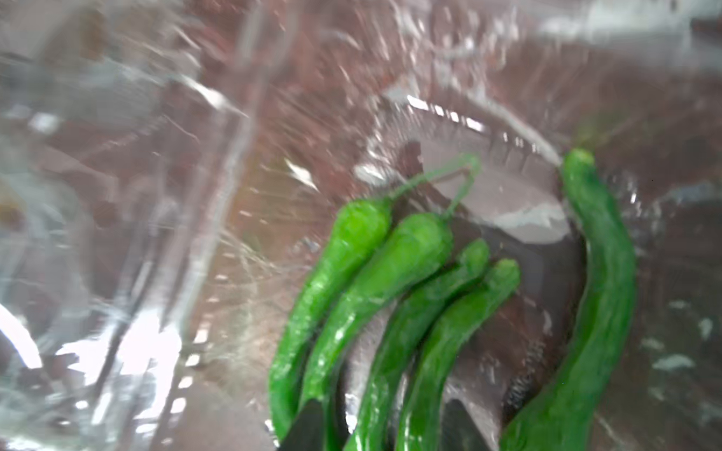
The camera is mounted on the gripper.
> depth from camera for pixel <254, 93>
Around 150 millimeters.
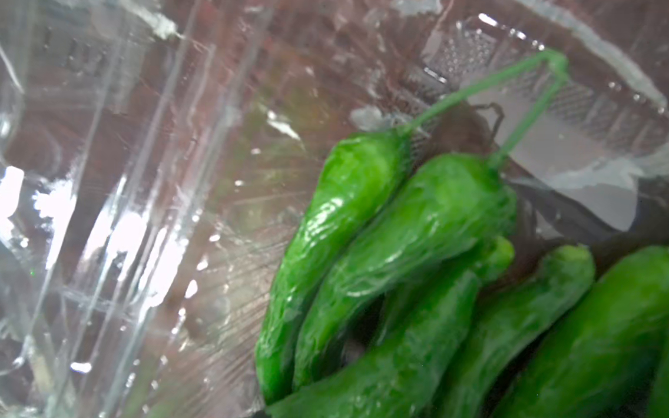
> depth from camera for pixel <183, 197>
Around 132 millimeters.
